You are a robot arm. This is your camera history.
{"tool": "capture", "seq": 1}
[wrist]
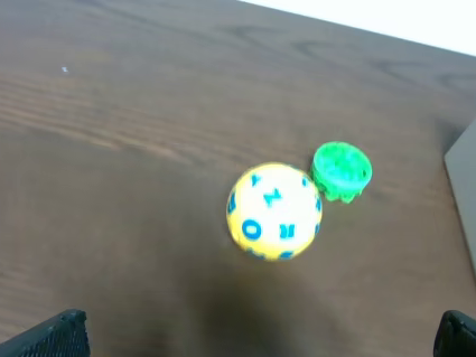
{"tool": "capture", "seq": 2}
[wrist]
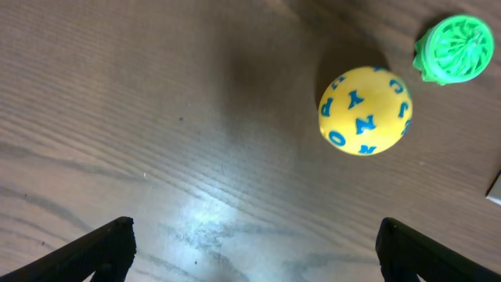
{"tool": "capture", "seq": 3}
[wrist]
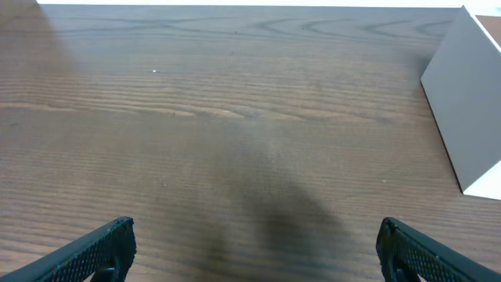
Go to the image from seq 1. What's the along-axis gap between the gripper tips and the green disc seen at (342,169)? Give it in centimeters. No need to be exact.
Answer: Looking down the gripper's axis, the fingertips are behind the green disc seen at (342,169) by 22 centimetres.
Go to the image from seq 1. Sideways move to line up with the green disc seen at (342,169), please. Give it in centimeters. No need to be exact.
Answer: The TCP must translate sideways to align with the green disc seen at (342,169), by 7 centimetres right.
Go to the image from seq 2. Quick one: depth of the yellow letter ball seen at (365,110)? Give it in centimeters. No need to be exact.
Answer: The camera sees the yellow letter ball seen at (365,110) at a depth of 17 centimetres.
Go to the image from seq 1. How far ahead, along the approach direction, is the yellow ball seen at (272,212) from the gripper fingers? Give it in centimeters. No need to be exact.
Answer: For the fingertips to be even with the yellow ball seen at (272,212), the arm must advance 13 centimetres.
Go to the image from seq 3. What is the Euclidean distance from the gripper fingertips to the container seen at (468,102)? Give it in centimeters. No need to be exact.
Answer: The container seen at (468,102) is located 27 centimetres from the end effector's fingertips.
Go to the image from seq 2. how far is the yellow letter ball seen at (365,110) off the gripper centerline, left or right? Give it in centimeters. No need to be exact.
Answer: Compared with the fingertips, the yellow letter ball seen at (365,110) sits off to the side by 8 centimetres right.
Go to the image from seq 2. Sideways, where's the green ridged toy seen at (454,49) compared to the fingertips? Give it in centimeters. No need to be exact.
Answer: The off-center distance of the green ridged toy seen at (454,49) from the gripper centerline is 16 centimetres right.
